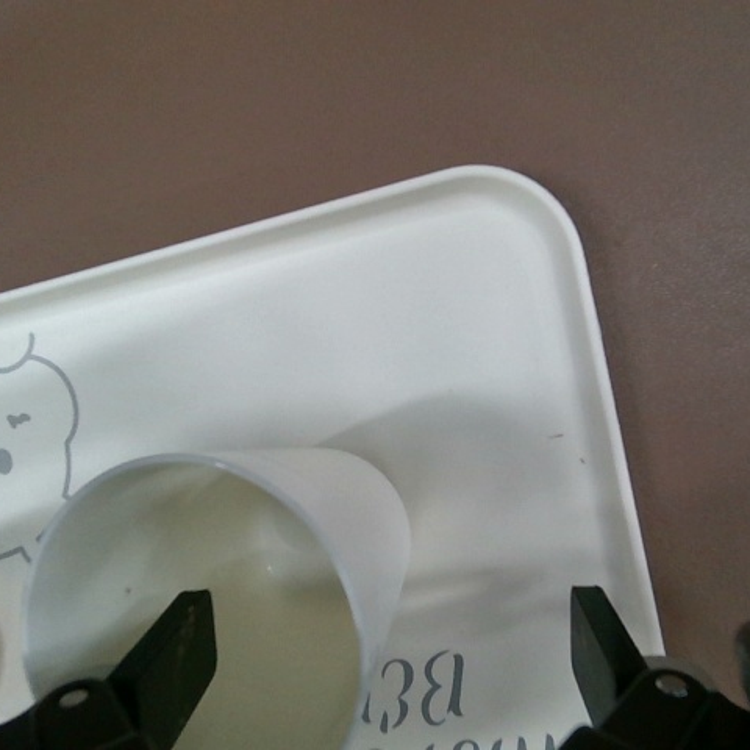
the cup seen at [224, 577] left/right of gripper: left
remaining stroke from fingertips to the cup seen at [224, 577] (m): 0.018
